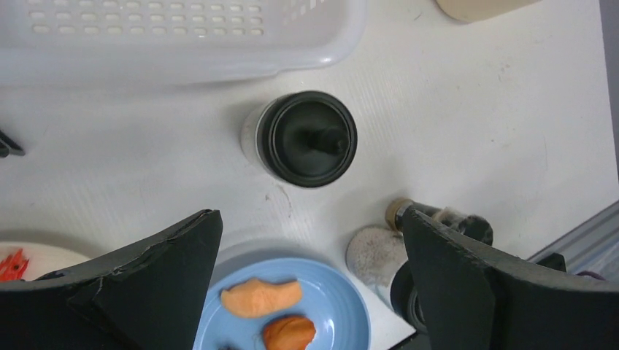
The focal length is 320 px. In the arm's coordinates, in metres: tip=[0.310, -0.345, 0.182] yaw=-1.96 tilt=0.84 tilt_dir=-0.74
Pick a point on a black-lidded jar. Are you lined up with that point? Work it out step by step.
Black-lidded jar: at (299, 130)
Going straight down, the gripper lands at: (252, 182)
Offset right in the image ~ 0.009 m
Offset up in the image ~ 0.043 m
Image right, in the arm's axes = (cos(yaw), sin(yaw)) = (cos(-1.96), sin(-1.96)) = (-0.379, -0.925)
Image up, in the arm's axes = (-sin(yaw), cos(yaw)) = (0.925, -0.379)
Move = offset right * image right + offset up * image up = 0.009 * (-0.379, -0.925) + 0.043 * (0.925, -0.379) = (0.036, -0.025) m
New position = tip + move = (0.310, -0.345) + (0.036, -0.025) = (0.346, -0.370) m
Distance to move = sqrt(0.036**2 + (-0.025)**2) = 0.044 m
Lined up (within 0.02 m)? 0.044 >= 0.02, so no
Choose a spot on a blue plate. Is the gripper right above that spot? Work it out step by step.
Blue plate: at (331, 305)
Going straight down, the gripper lands at: (252, 182)
Offset right in the image ~ 0.081 m
Offset up in the image ~ -0.135 m
Image right, in the arm's axes = (cos(yaw), sin(yaw)) = (cos(-1.96), sin(-1.96)) = (-0.379, -0.925)
Image up, in the arm's axes = (-sin(yaw), cos(yaw)) = (0.925, -0.379)
Move = offset right * image right + offset up * image up = 0.081 * (-0.379, -0.925) + (-0.135) * (0.925, -0.379) = (-0.156, -0.024) m
New position = tip + move = (0.310, -0.345) + (-0.156, -0.024) = (0.154, -0.369) m
Distance to move = sqrt((-0.156)**2 + (-0.024)**2) = 0.158 m
Lined up (within 0.02 m)? 0.158 >= 0.02, so no
